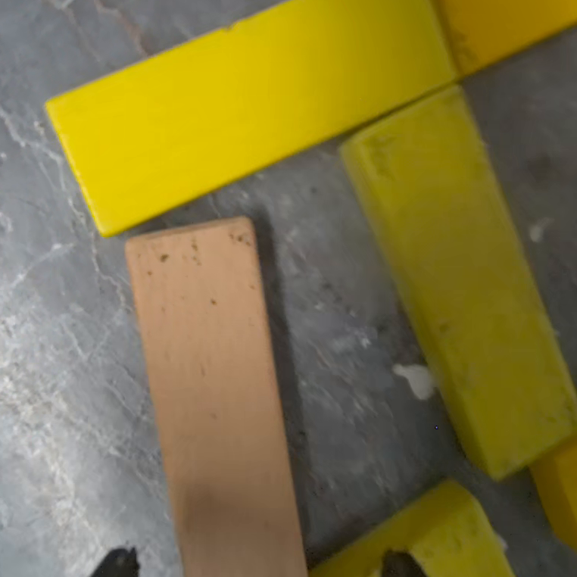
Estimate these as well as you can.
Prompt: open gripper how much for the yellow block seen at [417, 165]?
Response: Close to 0.031 meters.

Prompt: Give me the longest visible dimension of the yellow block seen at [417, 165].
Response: I'd put the yellow block seen at [417, 165] at 0.086 meters.

